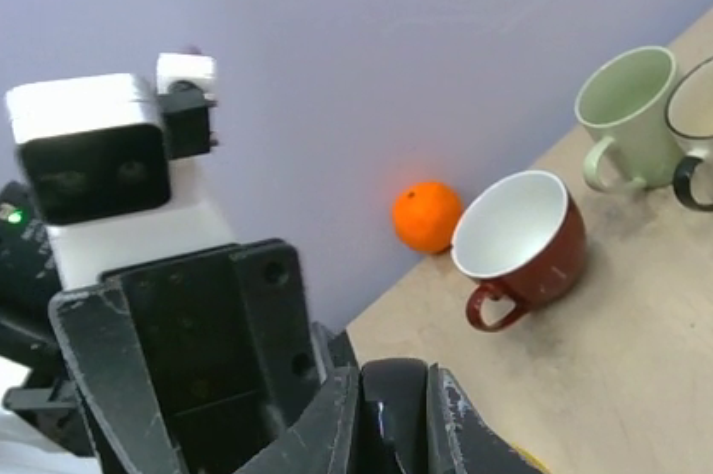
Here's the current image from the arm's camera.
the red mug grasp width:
107 mm.
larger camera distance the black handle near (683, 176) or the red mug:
The red mug.
